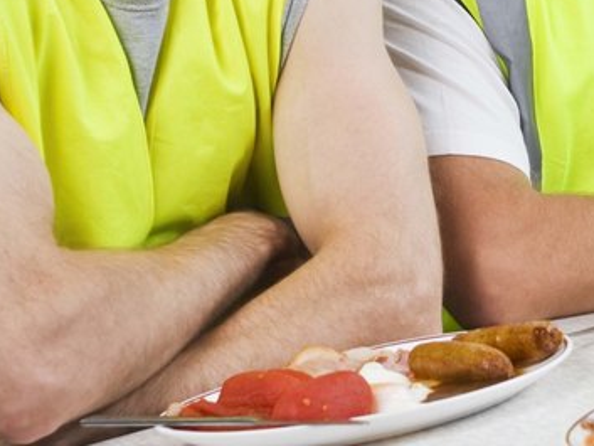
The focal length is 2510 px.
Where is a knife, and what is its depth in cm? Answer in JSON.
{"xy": [196, 423], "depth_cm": 154.9}
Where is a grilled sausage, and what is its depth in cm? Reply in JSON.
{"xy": [519, 340], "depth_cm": 164.1}
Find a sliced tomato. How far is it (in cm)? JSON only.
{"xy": [327, 399], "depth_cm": 154.5}
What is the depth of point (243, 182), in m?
2.088
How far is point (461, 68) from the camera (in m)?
2.149
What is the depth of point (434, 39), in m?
2.166
